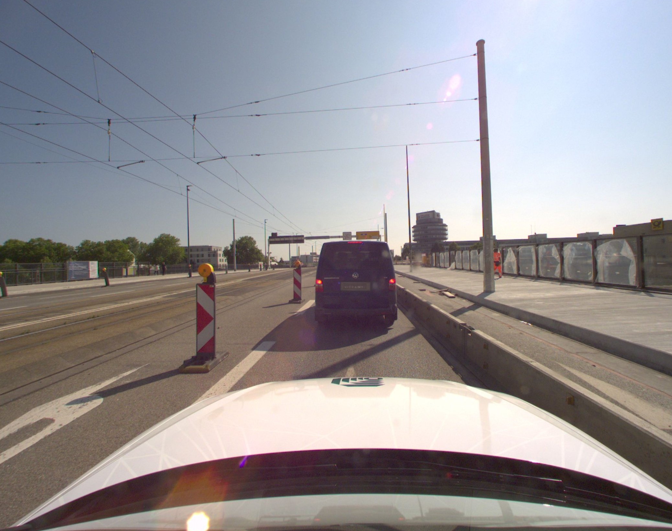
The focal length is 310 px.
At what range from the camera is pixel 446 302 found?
10.7 m

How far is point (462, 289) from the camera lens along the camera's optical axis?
13296mm

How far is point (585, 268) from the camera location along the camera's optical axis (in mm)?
12511

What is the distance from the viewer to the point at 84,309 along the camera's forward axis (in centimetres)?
990

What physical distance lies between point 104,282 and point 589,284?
36208 mm

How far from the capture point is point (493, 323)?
723cm

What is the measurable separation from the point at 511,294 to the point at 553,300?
173 centimetres

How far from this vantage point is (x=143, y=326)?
22.8ft

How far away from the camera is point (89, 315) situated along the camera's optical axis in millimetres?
8650

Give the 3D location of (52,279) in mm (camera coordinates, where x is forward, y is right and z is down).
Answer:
(29988, -25472, 1209)

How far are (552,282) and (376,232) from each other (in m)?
65.1

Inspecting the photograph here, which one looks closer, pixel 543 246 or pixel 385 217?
pixel 543 246

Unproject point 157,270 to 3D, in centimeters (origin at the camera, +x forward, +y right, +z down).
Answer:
(4341, -2369, 57)

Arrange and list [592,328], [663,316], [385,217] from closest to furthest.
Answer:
[592,328] → [663,316] → [385,217]

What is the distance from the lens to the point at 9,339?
6.02 meters

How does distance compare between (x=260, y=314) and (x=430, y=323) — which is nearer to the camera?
(x=430, y=323)

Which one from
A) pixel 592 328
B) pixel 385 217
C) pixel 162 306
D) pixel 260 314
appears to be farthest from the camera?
pixel 385 217

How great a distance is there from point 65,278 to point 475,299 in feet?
120

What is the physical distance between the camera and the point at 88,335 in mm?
6162

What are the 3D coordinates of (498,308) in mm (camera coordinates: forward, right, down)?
(9328, 4969, 1302)

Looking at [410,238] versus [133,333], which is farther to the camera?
[410,238]

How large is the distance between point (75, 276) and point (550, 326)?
39.6 metres

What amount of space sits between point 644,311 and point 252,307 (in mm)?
10314
